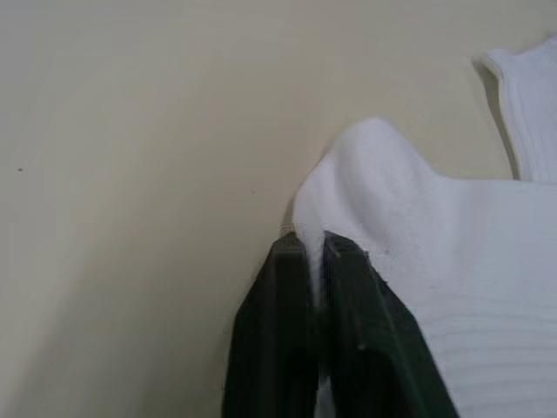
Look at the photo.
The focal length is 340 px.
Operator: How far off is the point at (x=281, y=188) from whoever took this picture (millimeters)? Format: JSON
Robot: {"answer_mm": 107}
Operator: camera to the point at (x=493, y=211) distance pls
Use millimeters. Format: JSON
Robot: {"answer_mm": 106}
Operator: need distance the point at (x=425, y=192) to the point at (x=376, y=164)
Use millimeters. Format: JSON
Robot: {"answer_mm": 17}
